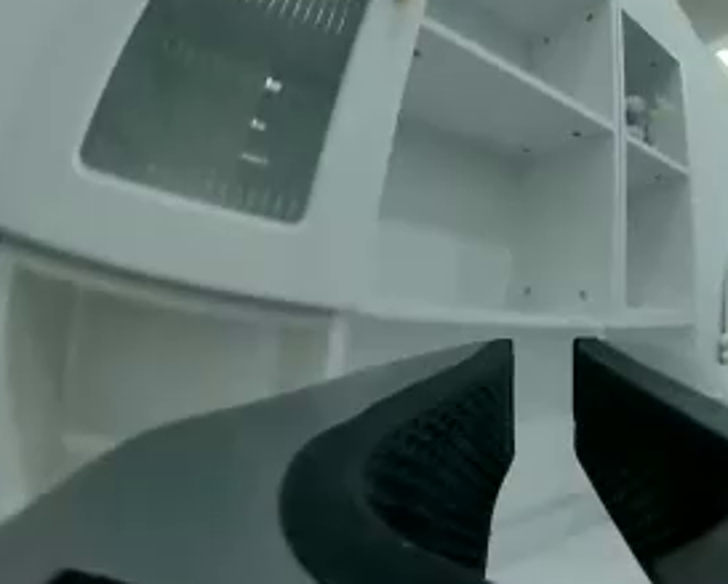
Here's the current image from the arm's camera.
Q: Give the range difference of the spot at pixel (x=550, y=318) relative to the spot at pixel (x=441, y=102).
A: -9.0 cm
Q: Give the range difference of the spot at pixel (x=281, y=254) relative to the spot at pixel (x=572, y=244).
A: -26.7 cm
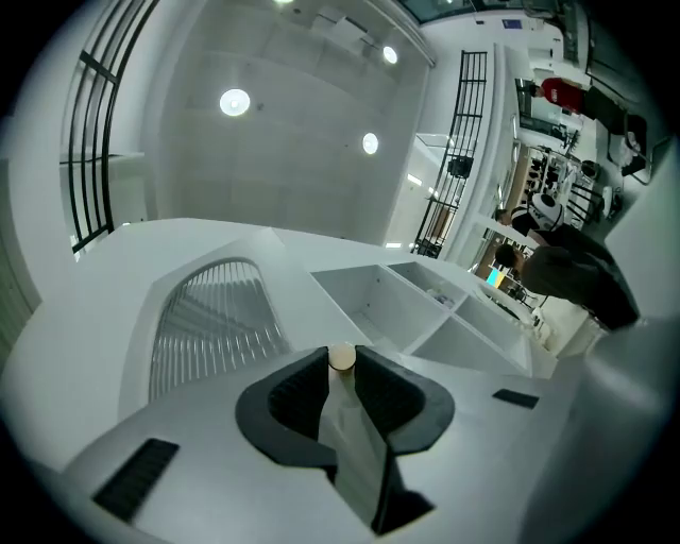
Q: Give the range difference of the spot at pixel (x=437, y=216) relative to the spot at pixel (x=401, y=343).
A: 364.4 cm
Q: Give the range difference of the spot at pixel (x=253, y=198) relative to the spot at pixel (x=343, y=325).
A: 350.5 cm
